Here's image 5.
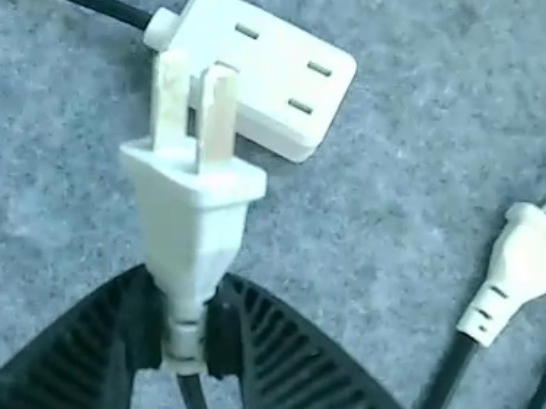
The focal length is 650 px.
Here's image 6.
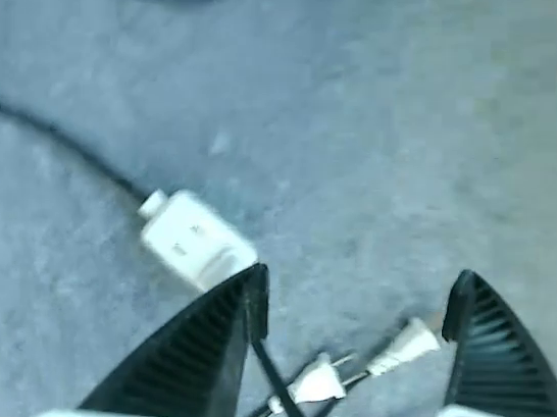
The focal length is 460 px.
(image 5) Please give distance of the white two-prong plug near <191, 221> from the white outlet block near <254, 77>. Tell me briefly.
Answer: My estimate is 0.072 meters.
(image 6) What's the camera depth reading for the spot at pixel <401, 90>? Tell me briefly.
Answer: 0.225 meters, roughly.
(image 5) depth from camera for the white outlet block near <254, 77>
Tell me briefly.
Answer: Around 0.167 meters.
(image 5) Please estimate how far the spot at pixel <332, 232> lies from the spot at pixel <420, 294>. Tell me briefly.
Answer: Around 0.029 meters, point to point.
